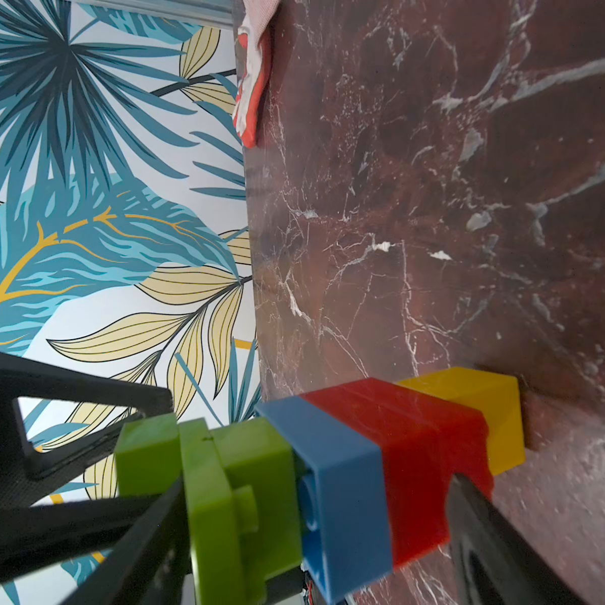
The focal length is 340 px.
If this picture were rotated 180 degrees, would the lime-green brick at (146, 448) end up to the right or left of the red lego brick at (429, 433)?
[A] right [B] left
A
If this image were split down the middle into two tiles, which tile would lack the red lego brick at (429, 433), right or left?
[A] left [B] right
A
